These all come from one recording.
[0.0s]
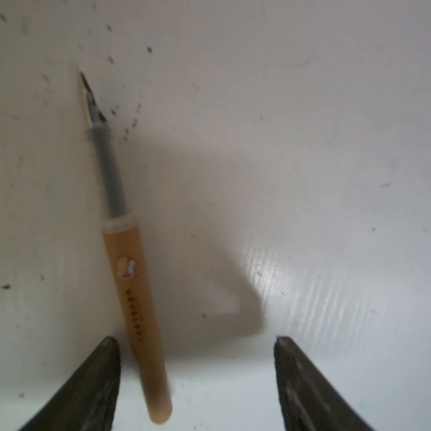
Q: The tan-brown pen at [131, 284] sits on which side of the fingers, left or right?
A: left
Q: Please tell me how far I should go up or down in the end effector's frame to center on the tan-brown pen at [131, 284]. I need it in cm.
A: up: 3.0
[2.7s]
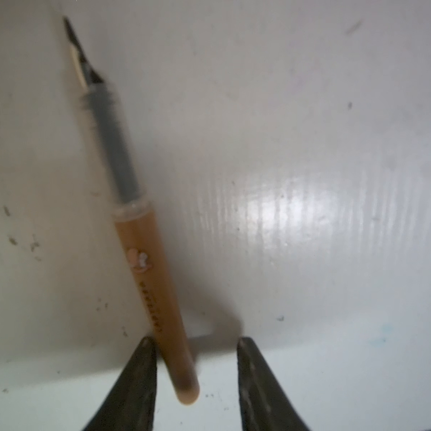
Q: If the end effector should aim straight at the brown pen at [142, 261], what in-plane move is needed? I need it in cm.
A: left: 1.7, up: 4.2
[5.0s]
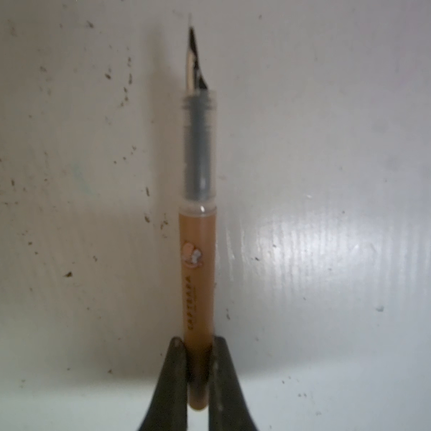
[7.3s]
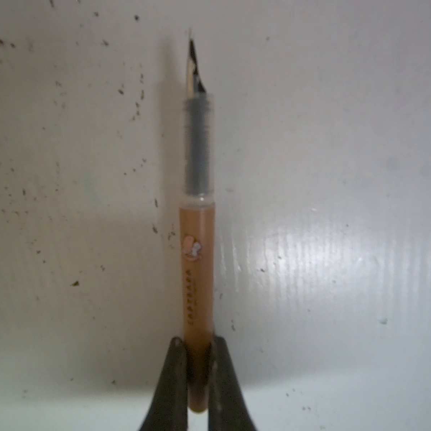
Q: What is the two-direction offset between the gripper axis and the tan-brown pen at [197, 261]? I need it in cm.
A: right: 0.1, up: 3.9
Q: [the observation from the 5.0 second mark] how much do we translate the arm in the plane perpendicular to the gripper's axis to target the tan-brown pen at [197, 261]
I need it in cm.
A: right: 0.1, up: 4.1
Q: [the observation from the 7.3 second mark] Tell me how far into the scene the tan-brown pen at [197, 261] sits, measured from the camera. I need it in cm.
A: 8.0
